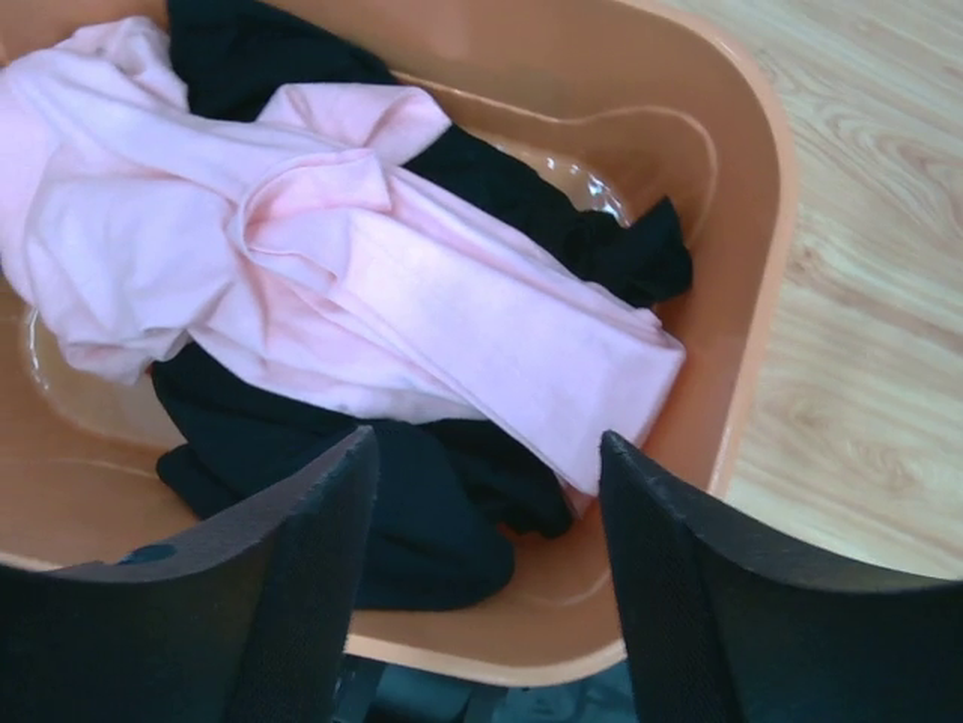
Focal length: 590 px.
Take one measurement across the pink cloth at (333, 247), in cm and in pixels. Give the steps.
Physical size ≈ 16.2 cm
Endpoints: (296, 396), (374, 86)
Size in pixels = √((374 - 296)² + (396 - 86)²) = 320 px
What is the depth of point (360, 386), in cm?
27.1
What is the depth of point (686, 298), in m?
0.290
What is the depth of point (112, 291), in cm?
25.9
